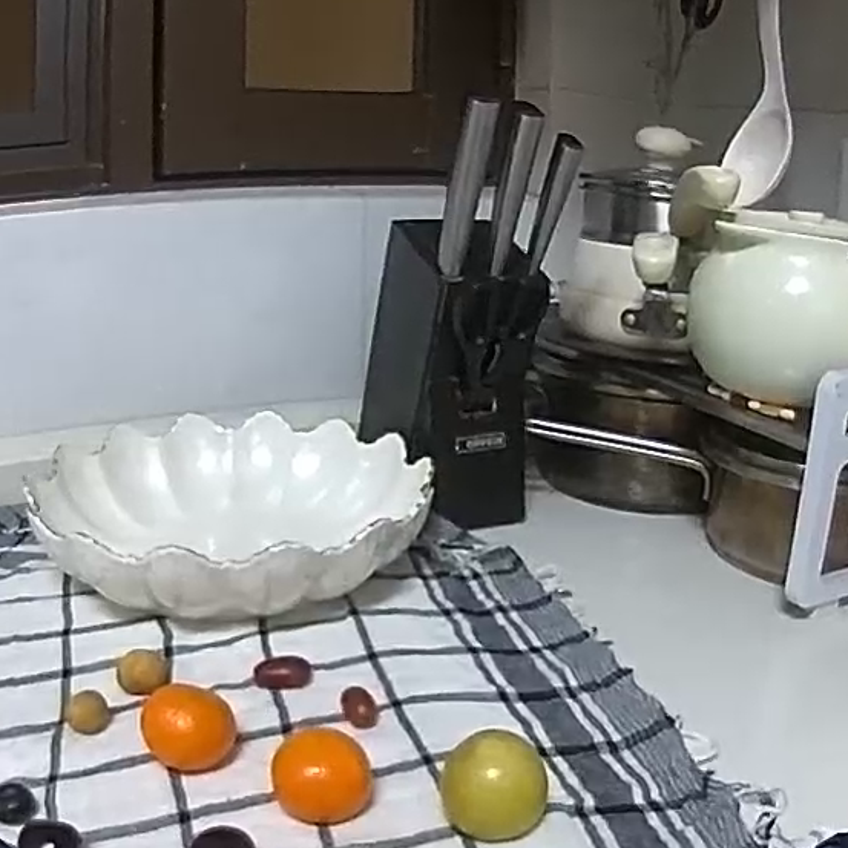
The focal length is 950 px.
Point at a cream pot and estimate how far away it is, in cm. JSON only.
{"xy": [795, 299], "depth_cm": 57.3}
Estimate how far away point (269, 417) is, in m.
0.774
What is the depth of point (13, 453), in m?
0.751
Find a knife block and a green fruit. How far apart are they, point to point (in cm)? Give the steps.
Knife block: pixel (454, 347), depth ≈ 68.1 cm
Green fruit: pixel (496, 784), depth ≈ 39.7 cm
Difference in the image plane ≈ 25.0 cm
Depth difference = 68.1 - 39.7 = 28.4 cm
Total distance = sqrt(difference in the image plane^2 + depth difference^2) = sqrt(25.0^2 + 28.4^2) = 37.8 cm
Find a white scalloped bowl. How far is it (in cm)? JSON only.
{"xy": [207, 520], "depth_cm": 72.5}
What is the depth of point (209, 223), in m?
0.754
